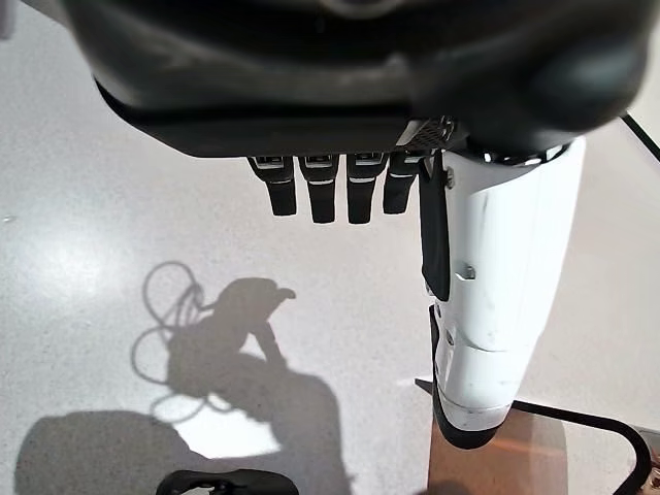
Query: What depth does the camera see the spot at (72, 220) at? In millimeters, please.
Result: 516 millimeters
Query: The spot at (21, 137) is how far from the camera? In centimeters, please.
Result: 54.1 centimeters
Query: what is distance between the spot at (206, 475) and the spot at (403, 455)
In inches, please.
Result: 11.5 inches
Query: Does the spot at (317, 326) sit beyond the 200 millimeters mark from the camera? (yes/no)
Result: yes
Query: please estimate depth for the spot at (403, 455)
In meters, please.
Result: 0.529 meters
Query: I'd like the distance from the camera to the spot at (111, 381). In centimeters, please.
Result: 45.6 centimeters
